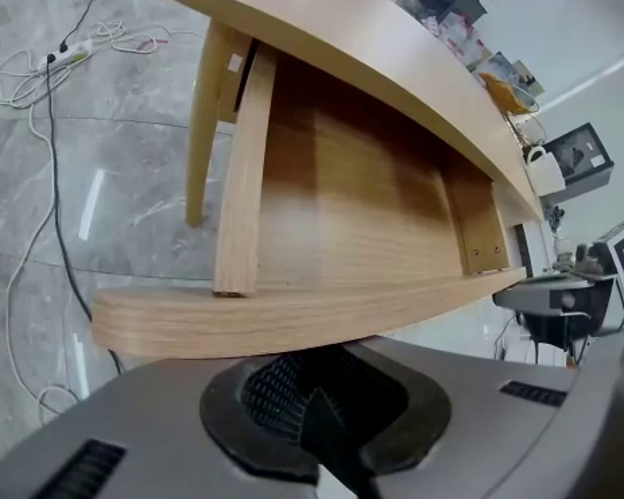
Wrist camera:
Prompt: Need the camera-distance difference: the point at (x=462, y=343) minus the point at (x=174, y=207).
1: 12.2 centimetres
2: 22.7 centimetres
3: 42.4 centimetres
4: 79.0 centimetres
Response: 3: 42.4 centimetres

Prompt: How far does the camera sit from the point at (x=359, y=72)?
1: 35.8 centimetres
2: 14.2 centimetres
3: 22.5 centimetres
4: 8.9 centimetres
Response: 4: 8.9 centimetres

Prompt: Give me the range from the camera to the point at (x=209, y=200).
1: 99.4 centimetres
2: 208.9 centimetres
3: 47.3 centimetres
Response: 3: 47.3 centimetres

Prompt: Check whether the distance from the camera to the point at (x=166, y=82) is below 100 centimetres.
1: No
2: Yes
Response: 2: Yes

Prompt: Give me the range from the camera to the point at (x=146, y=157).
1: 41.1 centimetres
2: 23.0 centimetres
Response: 1: 41.1 centimetres

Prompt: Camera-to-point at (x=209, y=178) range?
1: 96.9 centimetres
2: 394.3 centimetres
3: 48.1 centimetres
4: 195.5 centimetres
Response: 3: 48.1 centimetres

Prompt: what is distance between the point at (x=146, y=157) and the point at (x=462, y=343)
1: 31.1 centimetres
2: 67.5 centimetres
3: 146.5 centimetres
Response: 3: 146.5 centimetres

